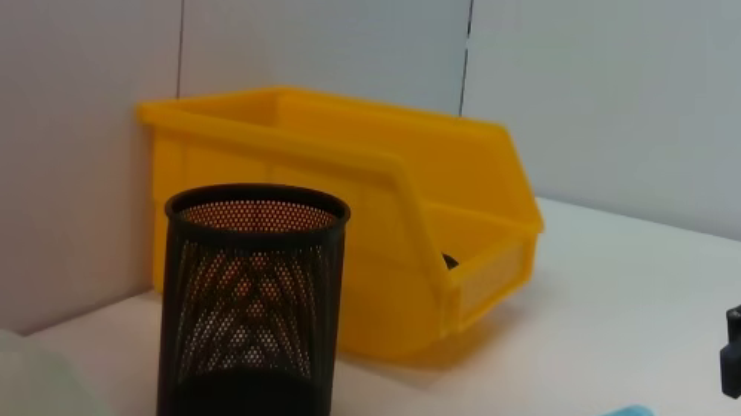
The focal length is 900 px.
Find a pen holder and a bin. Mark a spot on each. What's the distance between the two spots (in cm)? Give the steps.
Pen holder: at (254, 330), depth ≈ 39.0 cm
Bin: at (343, 210), depth ≈ 42.5 cm
Gap across the image ≈ 5.7 cm
Depth gap = 42.5 - 39.0 = 3.5 cm
Straight-line distance = √(gap across the image² + depth gap²) = √(5.7² + 3.5²) = 6.7 cm
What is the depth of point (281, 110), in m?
0.66
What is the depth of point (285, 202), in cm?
45.5
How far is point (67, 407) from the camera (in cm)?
33.2
